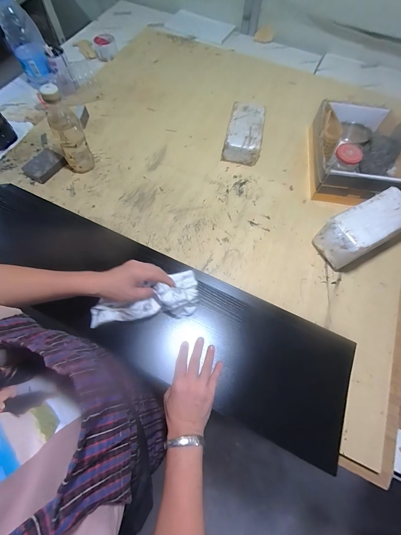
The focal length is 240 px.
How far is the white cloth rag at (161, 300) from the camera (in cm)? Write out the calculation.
Opposite edges: (91, 316), (198, 290)
Real size ≈ 22.2 cm
Apparent size = √((198 - 91)² + (316 - 290)²) = 110 px
Distance = focal length × real size / apparent size = 240 × 22.2 / 110 = 48.4 cm
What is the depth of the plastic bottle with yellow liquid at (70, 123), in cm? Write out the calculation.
Opposite edges: (44, 84), (87, 172)
Real size ≈ 25.7 cm
Apparent size = √((87 - 44)² + (172 - 84)²) = 98 px
Distance = focal length × real size / apparent size = 240 × 25.7 / 98 = 62.9 cm
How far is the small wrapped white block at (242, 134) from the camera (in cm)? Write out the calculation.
Opposite edges: (250, 104), (237, 164)
Real size ≈ 19.3 cm
Apparent size = √((250 - 237)² + (164 - 104)²) = 61 px
Distance = focal length × real size / apparent size = 240 × 19.3 / 61 = 75.9 cm
